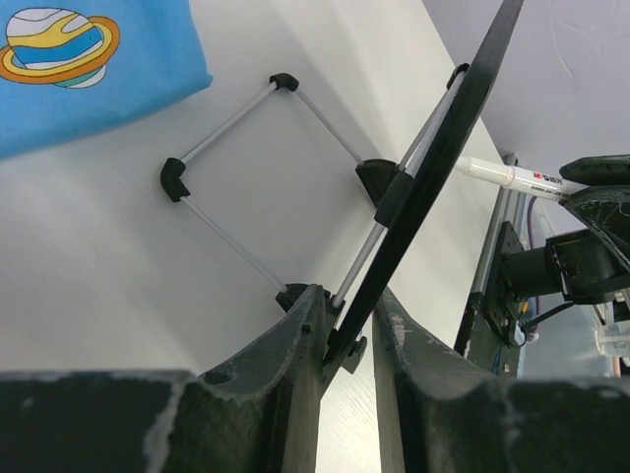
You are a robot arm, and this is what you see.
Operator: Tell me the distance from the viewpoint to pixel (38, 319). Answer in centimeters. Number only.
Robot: 18.9
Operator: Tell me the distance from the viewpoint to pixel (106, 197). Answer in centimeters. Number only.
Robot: 22.3
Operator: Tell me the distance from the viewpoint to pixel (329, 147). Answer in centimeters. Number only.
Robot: 36.6
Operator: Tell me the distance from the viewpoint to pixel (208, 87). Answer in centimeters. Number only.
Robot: 27.0
